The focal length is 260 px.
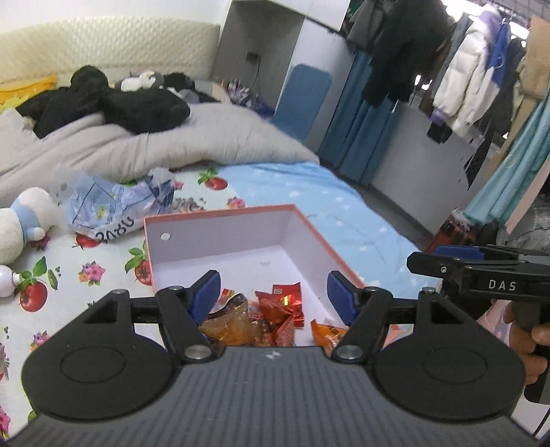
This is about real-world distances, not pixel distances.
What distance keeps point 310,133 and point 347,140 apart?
1.188 feet

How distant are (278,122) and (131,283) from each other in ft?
5.761

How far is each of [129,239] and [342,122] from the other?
2316 millimetres

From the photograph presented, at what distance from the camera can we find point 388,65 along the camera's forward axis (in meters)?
1.107

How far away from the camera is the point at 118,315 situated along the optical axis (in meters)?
0.069

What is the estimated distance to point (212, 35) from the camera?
160.3 cm

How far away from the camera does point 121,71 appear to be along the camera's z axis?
53.89 inches

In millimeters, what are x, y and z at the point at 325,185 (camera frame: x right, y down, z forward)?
(188, -114, 946)

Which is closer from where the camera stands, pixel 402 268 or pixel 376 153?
pixel 402 268

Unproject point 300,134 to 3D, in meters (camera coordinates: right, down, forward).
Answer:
(0.186, -0.591, 1.797)

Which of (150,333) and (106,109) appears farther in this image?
(106,109)

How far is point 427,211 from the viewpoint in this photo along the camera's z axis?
6.686 feet

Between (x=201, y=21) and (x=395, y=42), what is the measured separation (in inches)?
56.77

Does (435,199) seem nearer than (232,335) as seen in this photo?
No

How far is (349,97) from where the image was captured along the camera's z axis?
7.303 ft

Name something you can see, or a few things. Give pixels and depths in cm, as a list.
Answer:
- amber bag (229, 325): 32.1 cm

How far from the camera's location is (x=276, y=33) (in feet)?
5.644

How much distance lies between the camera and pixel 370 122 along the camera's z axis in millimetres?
2141
